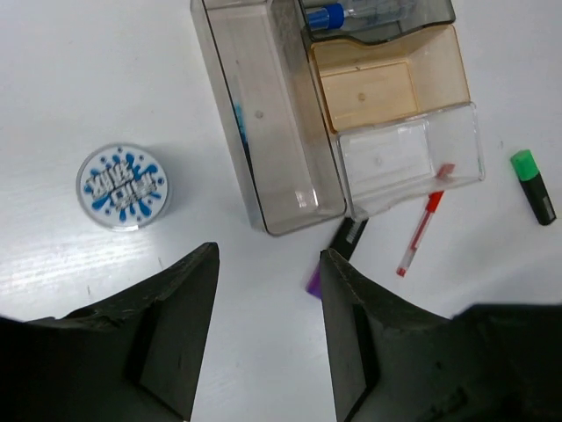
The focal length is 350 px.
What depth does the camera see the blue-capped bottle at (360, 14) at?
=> From the look of it, the blue-capped bottle at (360, 14) is 351 mm from the camera.
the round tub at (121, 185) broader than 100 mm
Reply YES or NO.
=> NO
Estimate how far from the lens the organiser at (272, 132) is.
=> From the look of it, the organiser at (272, 132) is 350 mm from the camera.
